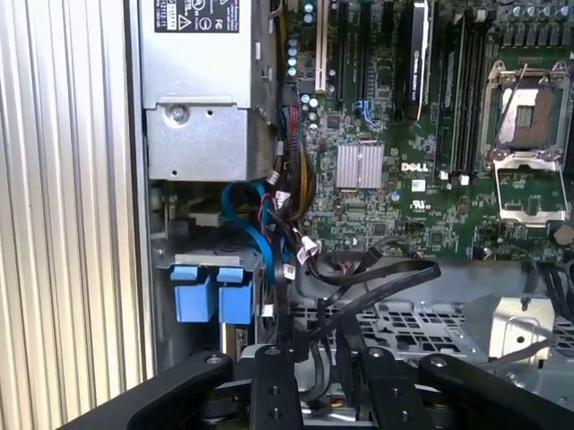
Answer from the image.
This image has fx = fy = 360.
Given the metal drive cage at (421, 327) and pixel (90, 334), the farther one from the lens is pixel (90, 334).
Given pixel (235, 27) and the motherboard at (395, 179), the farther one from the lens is the motherboard at (395, 179).
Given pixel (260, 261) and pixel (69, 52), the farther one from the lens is pixel (69, 52).
